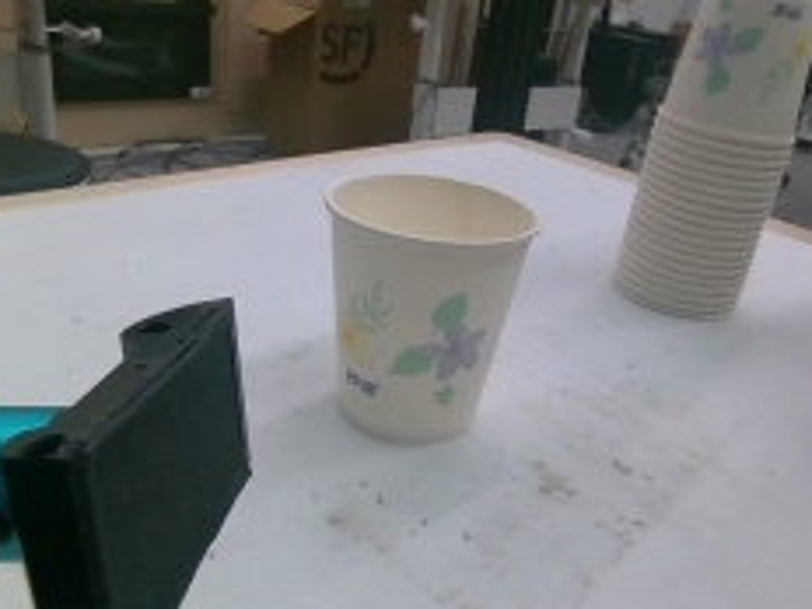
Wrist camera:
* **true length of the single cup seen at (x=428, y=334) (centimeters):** 10.0
